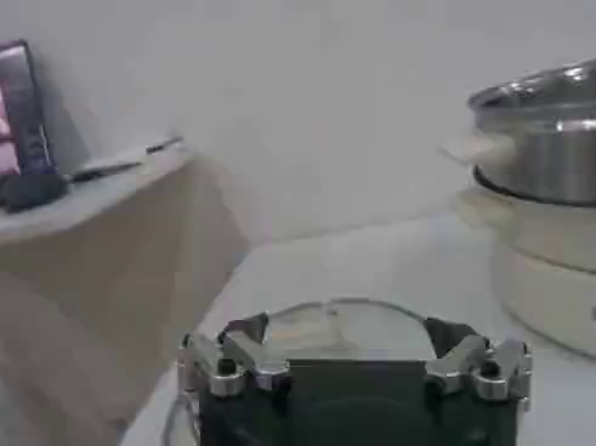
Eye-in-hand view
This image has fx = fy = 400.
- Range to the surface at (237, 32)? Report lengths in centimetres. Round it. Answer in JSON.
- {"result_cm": 67}
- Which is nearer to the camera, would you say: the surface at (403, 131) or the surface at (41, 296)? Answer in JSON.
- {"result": "surface at (403, 131)"}
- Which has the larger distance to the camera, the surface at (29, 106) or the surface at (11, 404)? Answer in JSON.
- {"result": "surface at (11, 404)"}
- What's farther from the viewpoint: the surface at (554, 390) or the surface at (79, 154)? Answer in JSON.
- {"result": "surface at (79, 154)"}
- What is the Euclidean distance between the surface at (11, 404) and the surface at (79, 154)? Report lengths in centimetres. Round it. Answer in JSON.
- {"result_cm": 73}
